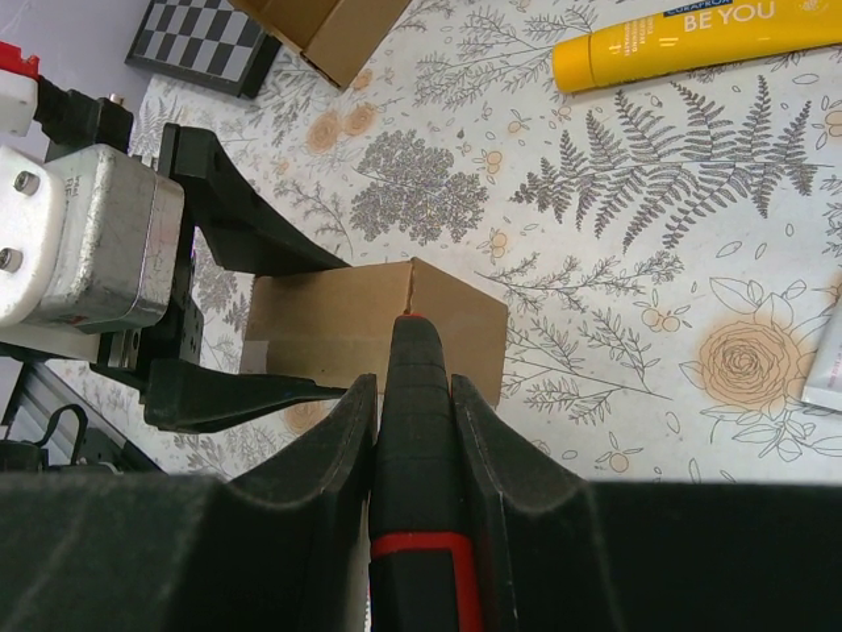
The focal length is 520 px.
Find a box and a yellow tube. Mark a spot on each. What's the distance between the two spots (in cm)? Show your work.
Box: at (320, 325), depth ≈ 25.5 cm
Yellow tube: at (712, 32), depth ≈ 26.3 cm
Difference across the image ≈ 25.0 cm
Depth difference = 26.3 − 25.5 = 0.8 cm
Straight-line distance = √(difference across the image² + depth difference²) = √(25.0² + 0.8²) = 25.0 cm
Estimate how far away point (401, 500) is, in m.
0.09
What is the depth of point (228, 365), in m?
0.45
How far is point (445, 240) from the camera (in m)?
0.35
